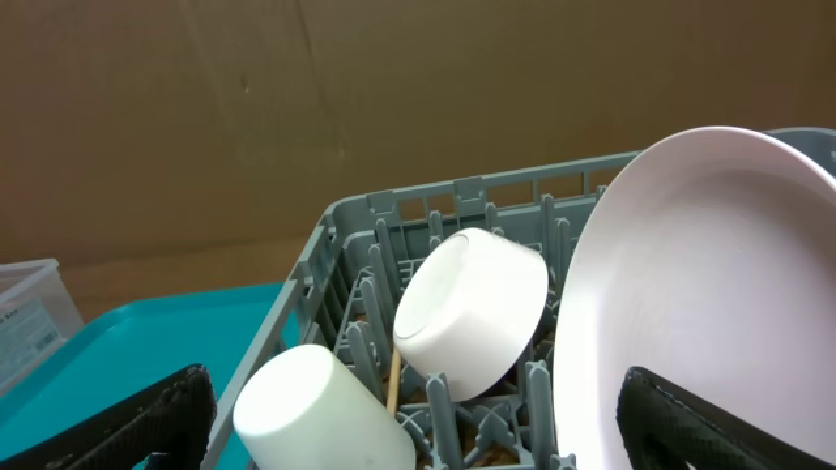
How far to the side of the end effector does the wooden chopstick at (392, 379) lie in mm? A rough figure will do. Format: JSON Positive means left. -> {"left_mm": 17}
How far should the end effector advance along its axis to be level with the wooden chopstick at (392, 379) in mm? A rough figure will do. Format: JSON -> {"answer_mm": 162}
